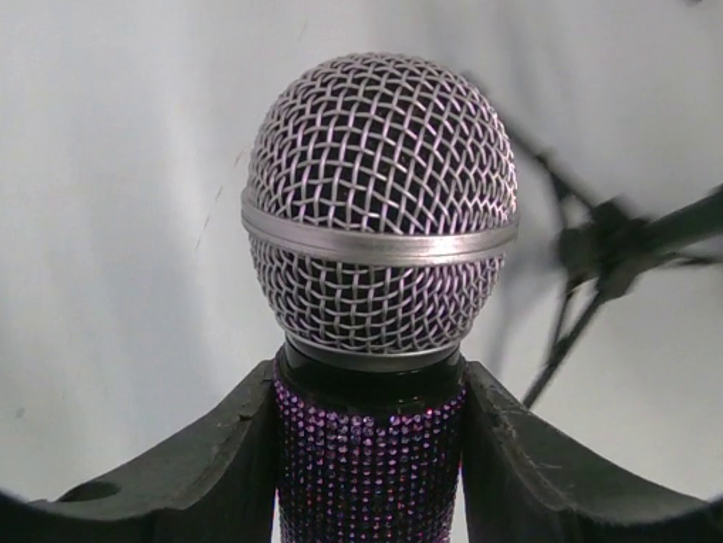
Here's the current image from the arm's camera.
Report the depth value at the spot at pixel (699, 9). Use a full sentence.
Seen from the camera, the spot at pixel (699, 9) lies at a depth of 35.9 centimeters.
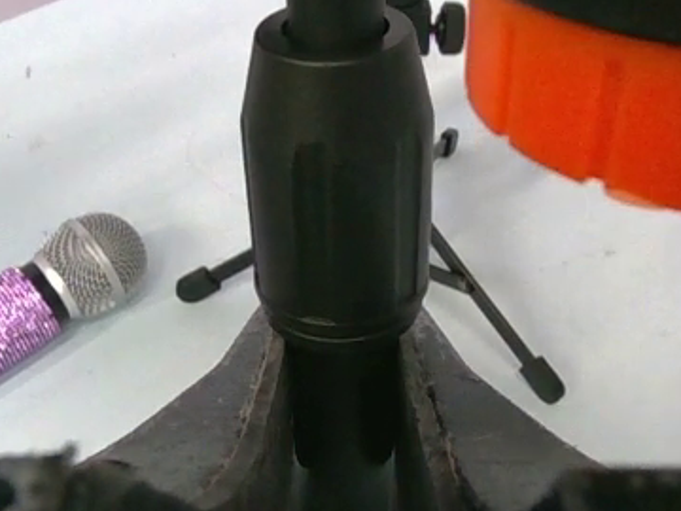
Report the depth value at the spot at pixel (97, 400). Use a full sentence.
Seen from the camera, the spot at pixel (97, 400) lies at a depth of 39.2 centimeters.
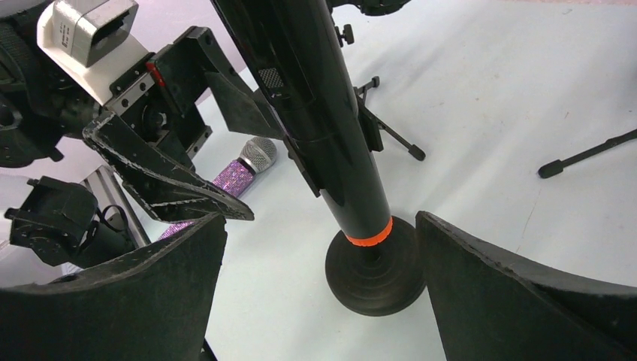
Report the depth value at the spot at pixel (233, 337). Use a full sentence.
Seen from the camera, the spot at pixel (233, 337) lies at a depth of 35.0 centimeters.
